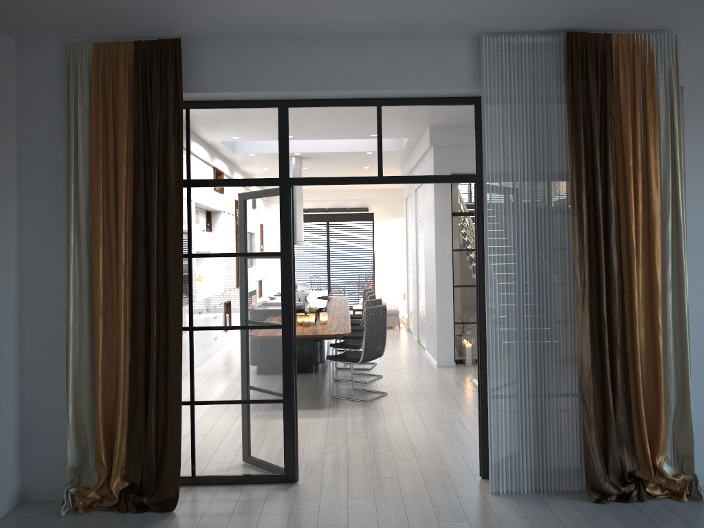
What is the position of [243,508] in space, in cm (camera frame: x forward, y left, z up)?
(388, 69, -166)

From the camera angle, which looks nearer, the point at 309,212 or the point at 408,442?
the point at 408,442

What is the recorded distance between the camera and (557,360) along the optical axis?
4.04 m

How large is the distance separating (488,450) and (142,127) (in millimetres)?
3231

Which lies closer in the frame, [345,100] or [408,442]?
[345,100]

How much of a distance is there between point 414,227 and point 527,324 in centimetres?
702

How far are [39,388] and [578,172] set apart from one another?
383 centimetres

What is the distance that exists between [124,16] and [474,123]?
239 centimetres

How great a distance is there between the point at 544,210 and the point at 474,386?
3694 millimetres

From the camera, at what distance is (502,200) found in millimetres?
4055

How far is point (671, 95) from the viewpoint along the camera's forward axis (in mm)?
4067

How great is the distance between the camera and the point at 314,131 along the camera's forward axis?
4312 mm

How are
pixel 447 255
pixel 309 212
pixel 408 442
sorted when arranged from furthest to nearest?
pixel 309 212 → pixel 447 255 → pixel 408 442

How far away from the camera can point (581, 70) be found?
13.2ft

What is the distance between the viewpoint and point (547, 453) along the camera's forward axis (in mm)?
4037

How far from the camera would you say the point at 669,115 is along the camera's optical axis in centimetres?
405

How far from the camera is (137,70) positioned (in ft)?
13.2

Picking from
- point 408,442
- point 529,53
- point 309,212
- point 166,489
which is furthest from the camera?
point 309,212

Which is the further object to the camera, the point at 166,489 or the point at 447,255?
the point at 447,255

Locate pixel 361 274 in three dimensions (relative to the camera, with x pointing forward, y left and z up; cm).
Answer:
(1706, -26, -75)

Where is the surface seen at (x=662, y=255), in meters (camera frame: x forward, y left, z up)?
(4.04, -2.06, -0.05)

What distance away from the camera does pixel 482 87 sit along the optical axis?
13.4 feet

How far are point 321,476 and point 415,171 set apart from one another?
2.30 meters
